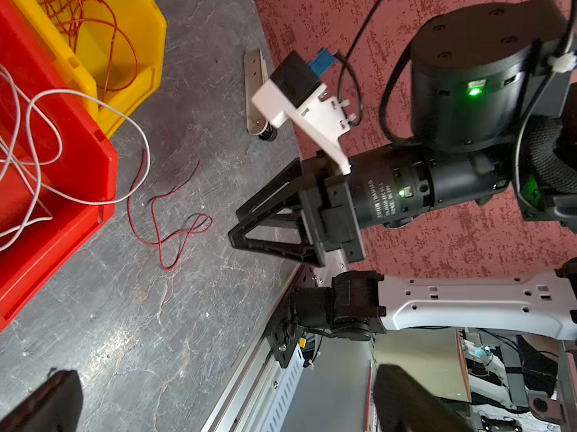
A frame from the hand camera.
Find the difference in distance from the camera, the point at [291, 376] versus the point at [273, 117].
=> 27.4 centimeters
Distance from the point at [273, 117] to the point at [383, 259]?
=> 66.3 centimeters
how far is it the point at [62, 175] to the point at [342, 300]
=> 39.4 centimeters
